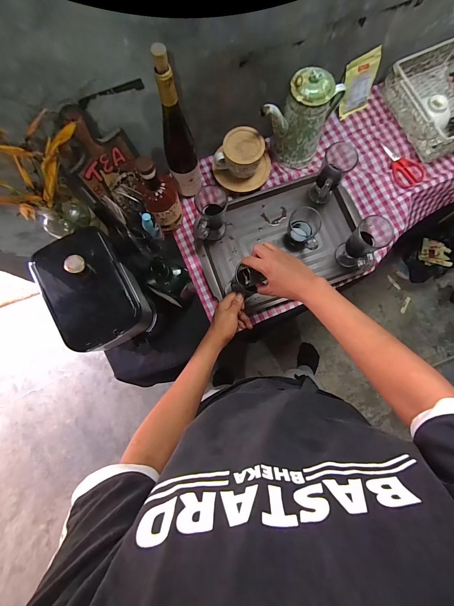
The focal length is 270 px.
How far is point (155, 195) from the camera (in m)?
0.584
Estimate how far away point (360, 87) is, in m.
0.678
